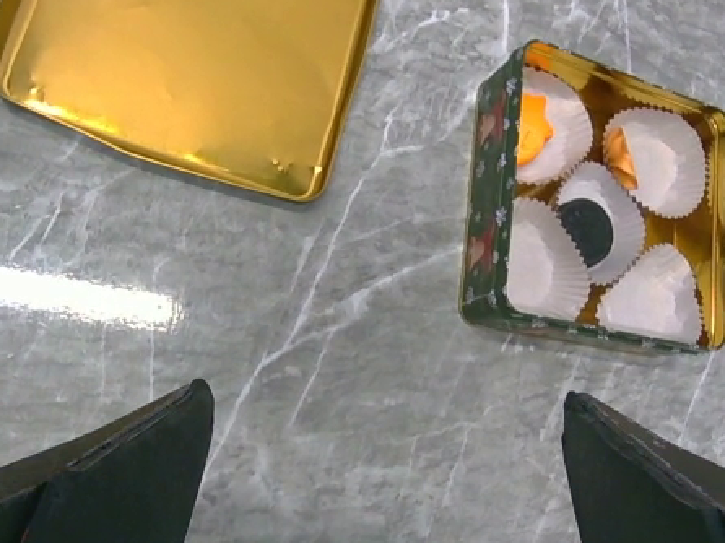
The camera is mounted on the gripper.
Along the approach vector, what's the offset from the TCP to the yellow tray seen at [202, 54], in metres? 0.259 metres.
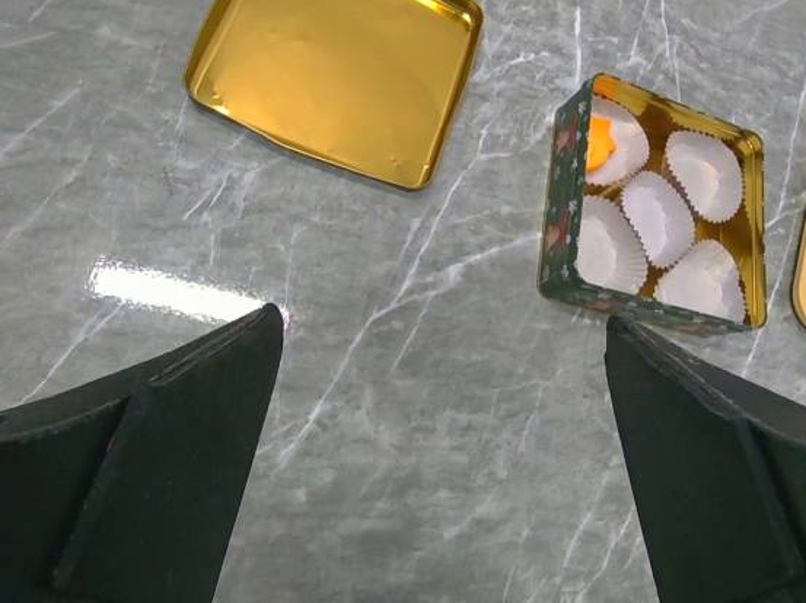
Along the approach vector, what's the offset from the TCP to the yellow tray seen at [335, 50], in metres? 0.298 metres.
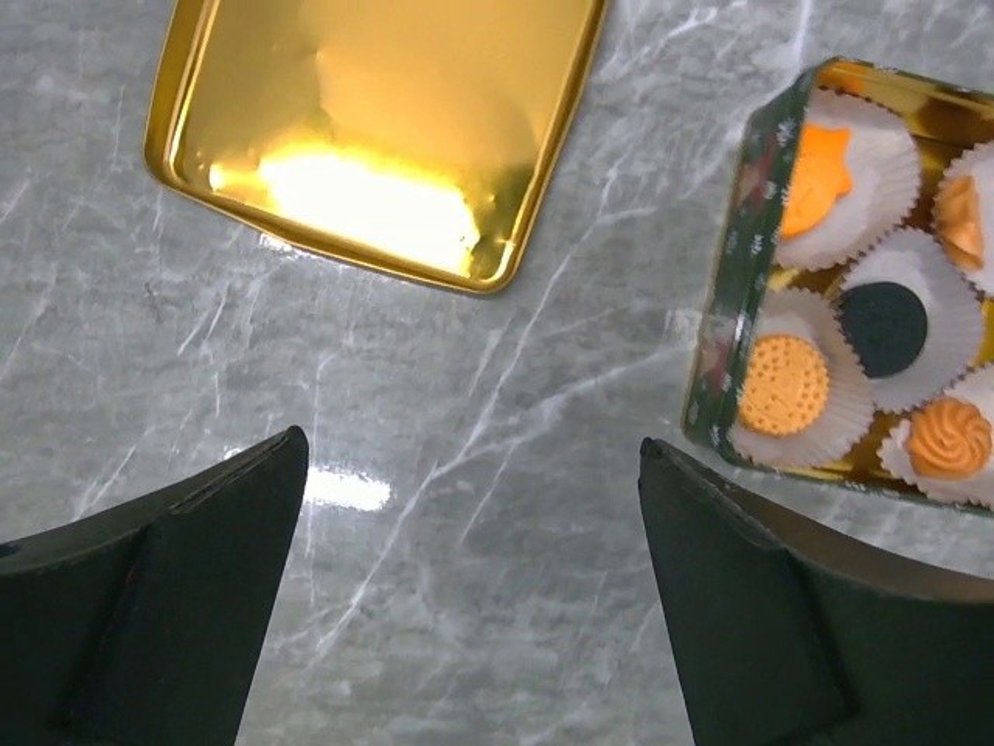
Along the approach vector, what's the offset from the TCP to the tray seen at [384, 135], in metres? 0.184 metres.
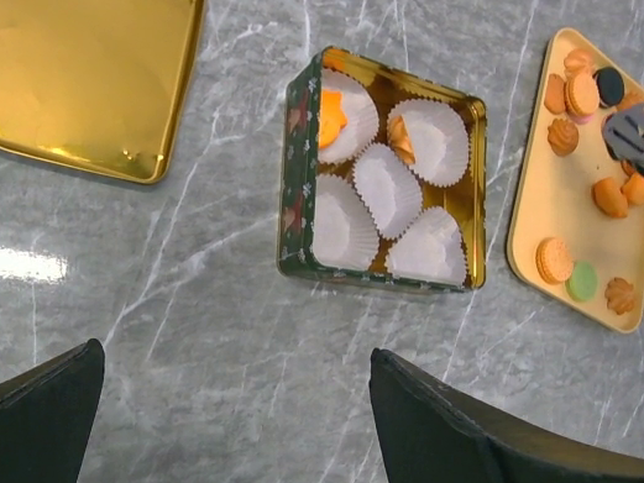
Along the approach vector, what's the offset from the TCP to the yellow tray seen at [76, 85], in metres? 0.244 metres.
